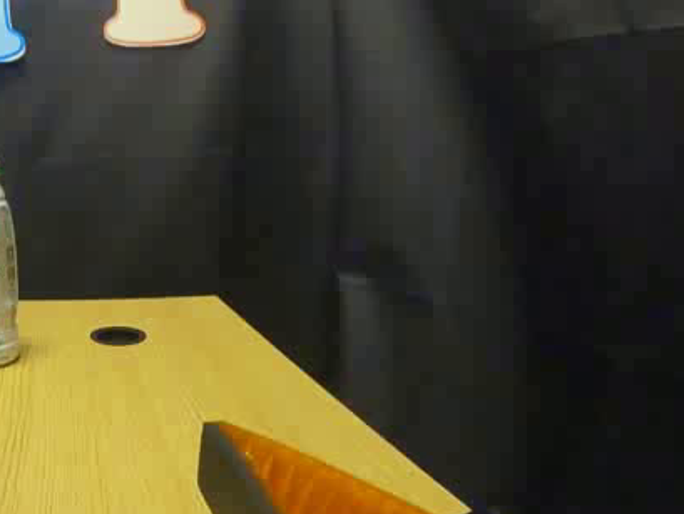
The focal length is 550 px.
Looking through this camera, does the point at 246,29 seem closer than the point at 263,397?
No

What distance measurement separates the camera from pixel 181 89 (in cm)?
79.1

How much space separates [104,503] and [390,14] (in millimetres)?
812

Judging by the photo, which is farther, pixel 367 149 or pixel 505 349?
pixel 367 149

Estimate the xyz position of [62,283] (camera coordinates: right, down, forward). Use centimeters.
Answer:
(-40.7, 5.0, 73.2)

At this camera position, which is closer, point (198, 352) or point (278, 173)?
point (198, 352)

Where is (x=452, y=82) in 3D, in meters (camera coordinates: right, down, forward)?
(0.172, -0.256, 0.720)

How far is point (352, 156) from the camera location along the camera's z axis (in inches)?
34.39

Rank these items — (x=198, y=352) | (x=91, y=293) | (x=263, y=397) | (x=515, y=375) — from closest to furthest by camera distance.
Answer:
1. (x=263, y=397)
2. (x=198, y=352)
3. (x=515, y=375)
4. (x=91, y=293)

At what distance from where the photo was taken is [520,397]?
64.9 centimetres

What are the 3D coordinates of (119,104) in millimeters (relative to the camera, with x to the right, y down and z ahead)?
(-323, -267, 748)

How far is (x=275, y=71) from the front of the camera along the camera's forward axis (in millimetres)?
859

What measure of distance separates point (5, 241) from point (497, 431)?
0.625 metres

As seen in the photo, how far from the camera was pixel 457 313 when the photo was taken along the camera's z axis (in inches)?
28.94

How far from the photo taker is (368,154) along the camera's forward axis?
2.792 feet

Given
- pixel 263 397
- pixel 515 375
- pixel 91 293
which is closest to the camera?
pixel 263 397

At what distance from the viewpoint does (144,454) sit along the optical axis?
292mm

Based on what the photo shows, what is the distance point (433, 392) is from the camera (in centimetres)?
75.7

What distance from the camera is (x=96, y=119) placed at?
0.732 meters

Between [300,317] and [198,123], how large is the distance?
1.299 ft

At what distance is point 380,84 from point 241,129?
240 millimetres

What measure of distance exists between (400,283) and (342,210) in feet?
0.588

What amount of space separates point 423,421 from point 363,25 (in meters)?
0.679
